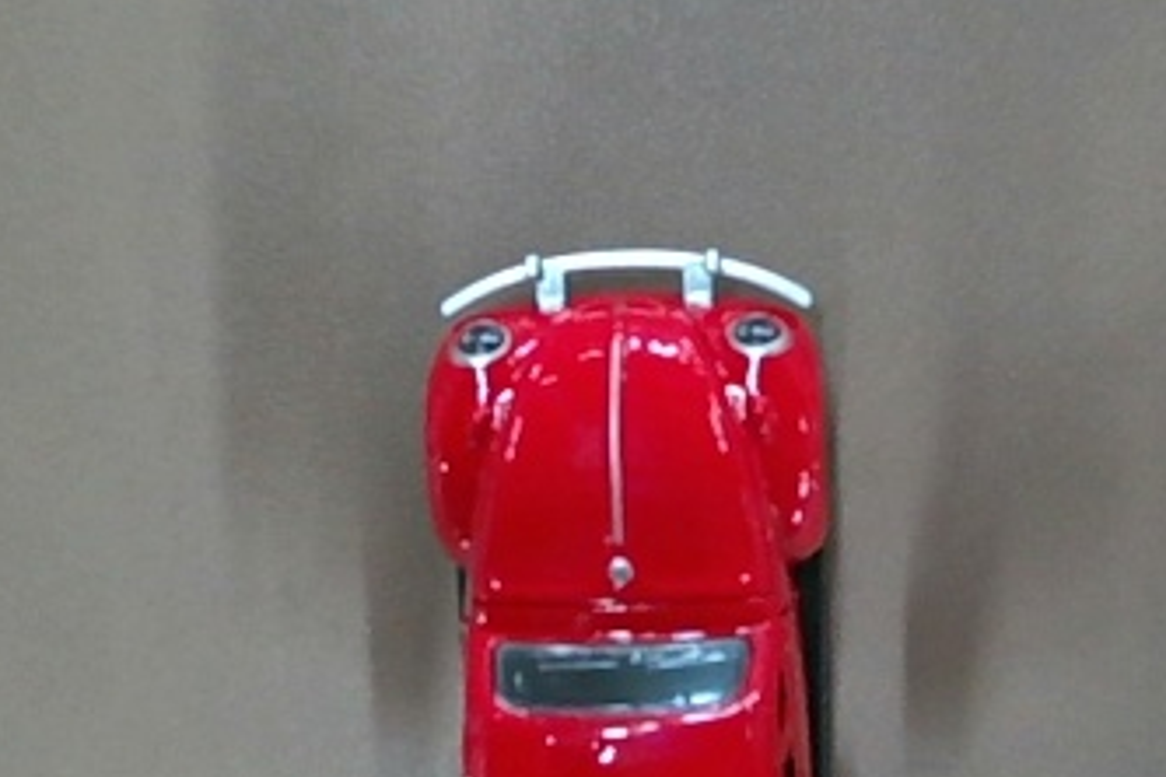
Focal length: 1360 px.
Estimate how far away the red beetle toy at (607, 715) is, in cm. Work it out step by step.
Real size ≈ 3.7 cm
Endpoints: (465, 718), (812, 712)
Size in the image = √((812 - 465)² + (718 - 712)²) = 347 px
Depth = focal length × real size / size in the image = 1360 × 3.7 / 347 = 14.5 cm
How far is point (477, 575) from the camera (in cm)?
14.1
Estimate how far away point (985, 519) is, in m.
0.171
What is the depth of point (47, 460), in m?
0.172
